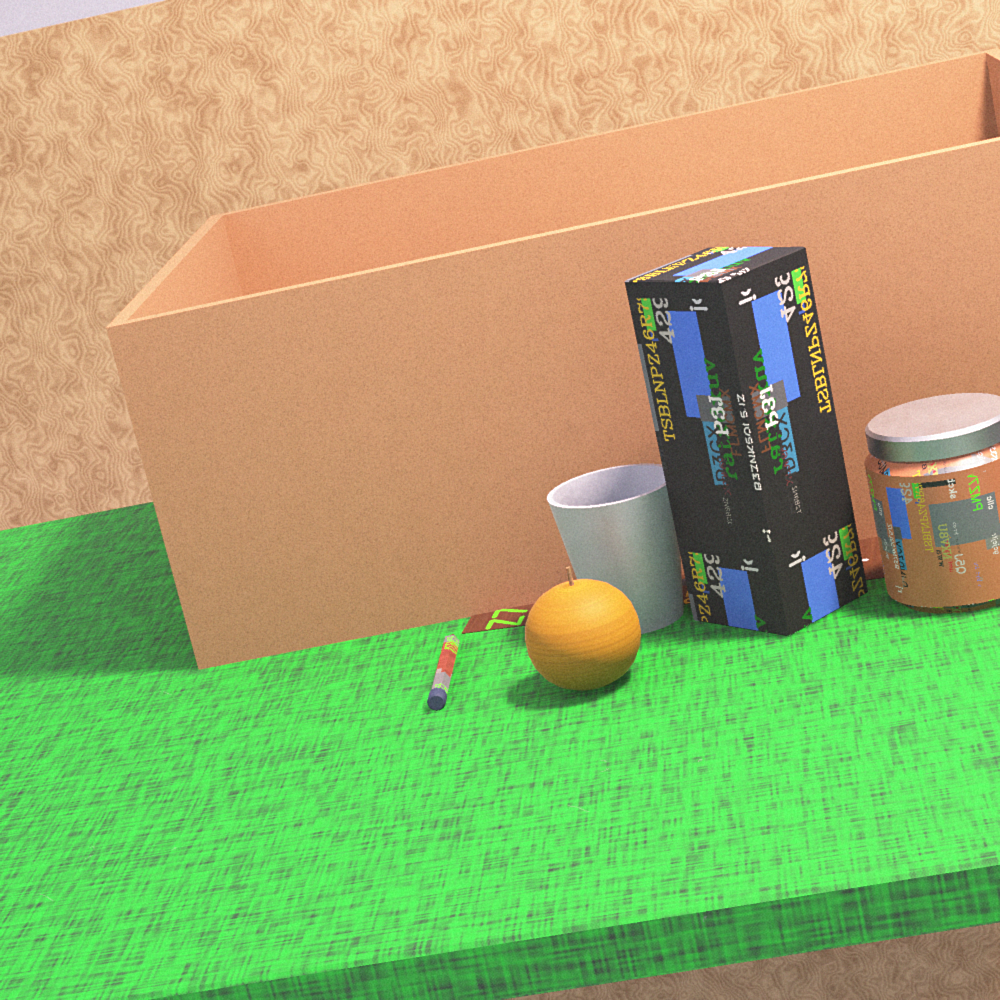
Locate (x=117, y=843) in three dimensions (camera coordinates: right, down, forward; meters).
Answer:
(-0.196, 0.176, 1.158)

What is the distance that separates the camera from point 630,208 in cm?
169.5

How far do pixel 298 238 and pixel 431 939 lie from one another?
2.747 ft

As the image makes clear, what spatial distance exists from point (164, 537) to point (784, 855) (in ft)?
1.723

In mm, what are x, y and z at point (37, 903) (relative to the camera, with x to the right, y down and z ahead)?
(-226, 198, 1107)

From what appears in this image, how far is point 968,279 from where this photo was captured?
1.310m

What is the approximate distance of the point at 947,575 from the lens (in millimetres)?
1199

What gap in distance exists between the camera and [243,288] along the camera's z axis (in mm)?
1722

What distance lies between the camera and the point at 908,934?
949mm

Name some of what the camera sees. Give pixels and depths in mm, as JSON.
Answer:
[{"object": "jar", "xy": [938, 501], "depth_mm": 1187}, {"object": "cup", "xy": [624, 537], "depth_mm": 1259}]

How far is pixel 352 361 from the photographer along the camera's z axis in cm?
133.6

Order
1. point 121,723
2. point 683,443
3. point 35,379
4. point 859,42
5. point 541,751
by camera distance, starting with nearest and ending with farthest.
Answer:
1. point 541,751
2. point 683,443
3. point 121,723
4. point 859,42
5. point 35,379

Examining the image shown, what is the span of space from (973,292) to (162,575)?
2.041ft

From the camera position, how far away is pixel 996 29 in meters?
1.880

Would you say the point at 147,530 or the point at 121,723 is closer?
the point at 121,723

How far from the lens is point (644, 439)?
52.90 inches

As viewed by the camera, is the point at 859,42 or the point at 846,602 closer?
the point at 846,602

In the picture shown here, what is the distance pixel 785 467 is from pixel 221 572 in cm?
36.6
